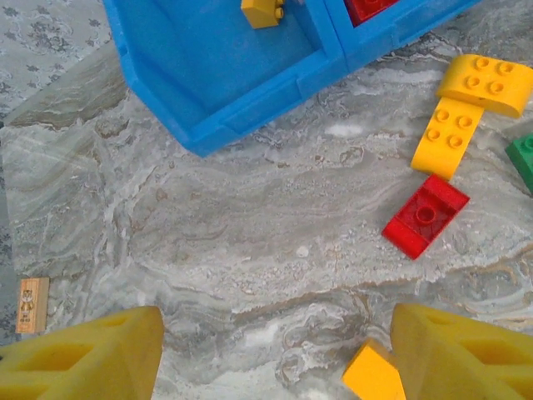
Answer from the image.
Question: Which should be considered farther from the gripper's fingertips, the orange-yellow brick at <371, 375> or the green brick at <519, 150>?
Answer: The green brick

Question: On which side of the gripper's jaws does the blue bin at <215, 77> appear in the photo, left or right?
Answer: Left

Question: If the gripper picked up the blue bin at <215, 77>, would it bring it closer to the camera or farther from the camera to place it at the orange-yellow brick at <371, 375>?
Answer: Closer

